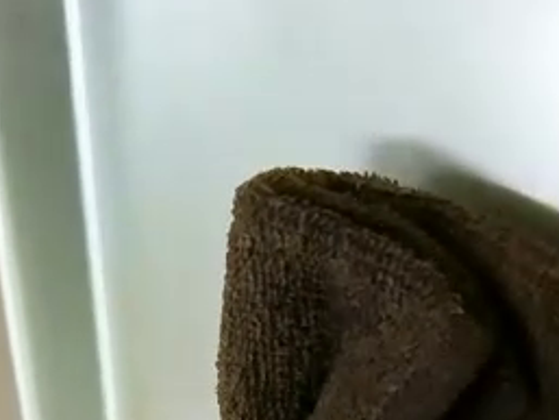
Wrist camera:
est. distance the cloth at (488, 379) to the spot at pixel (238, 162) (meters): 0.083
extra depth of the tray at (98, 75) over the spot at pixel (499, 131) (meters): 0.081
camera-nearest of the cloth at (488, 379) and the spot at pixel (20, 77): cloth at (488, 379)
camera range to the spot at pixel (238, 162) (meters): 0.179
